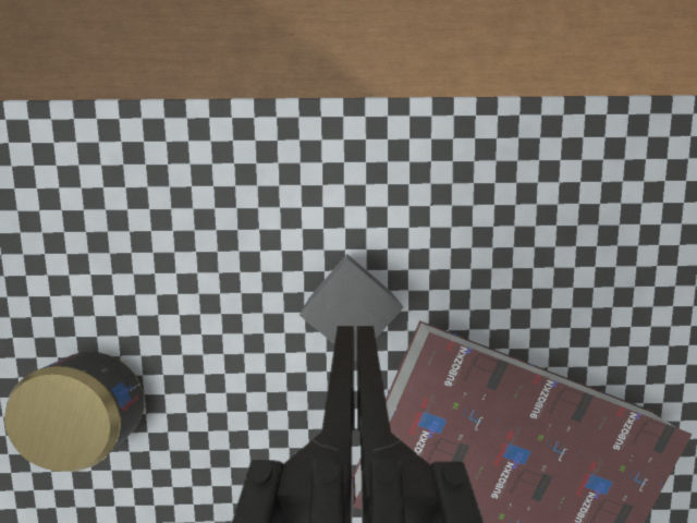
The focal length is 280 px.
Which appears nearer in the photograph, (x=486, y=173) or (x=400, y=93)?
(x=486, y=173)

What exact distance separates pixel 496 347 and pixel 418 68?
3.179ft

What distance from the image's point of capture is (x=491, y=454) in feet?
0.734

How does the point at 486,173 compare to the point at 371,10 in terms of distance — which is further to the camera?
the point at 371,10

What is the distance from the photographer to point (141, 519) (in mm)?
257

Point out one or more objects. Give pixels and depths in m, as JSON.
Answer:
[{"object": "book", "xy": [528, 435], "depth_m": 0.223}, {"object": "block", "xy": [350, 302], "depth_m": 0.189}, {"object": "can", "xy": [74, 411], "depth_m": 0.209}]

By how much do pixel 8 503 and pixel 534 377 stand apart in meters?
0.468

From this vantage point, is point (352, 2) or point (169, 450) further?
point (352, 2)

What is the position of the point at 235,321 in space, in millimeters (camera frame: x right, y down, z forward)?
(-96, 51, 240)

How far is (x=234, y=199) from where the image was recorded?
0.230 m

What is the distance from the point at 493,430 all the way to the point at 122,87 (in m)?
1.282

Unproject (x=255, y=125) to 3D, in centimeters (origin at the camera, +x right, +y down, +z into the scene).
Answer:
(-7.4, -10.8, 22.4)

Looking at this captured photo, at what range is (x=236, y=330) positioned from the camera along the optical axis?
24.1 cm

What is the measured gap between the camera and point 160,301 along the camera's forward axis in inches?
9.34

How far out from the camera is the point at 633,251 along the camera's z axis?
0.238m

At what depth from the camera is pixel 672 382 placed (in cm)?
25.1

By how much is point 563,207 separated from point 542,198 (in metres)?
0.019

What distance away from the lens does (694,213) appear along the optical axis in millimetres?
236
